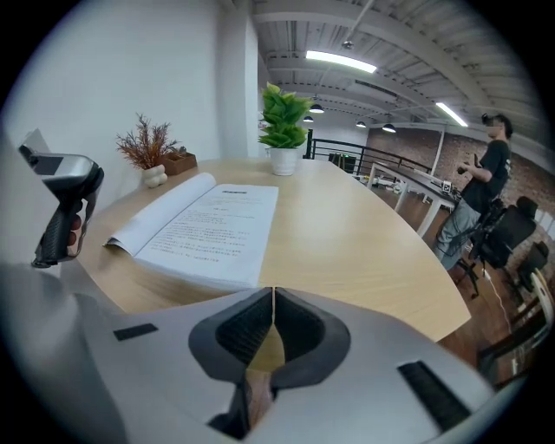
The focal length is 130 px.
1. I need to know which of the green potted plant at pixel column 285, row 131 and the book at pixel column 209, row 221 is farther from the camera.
the green potted plant
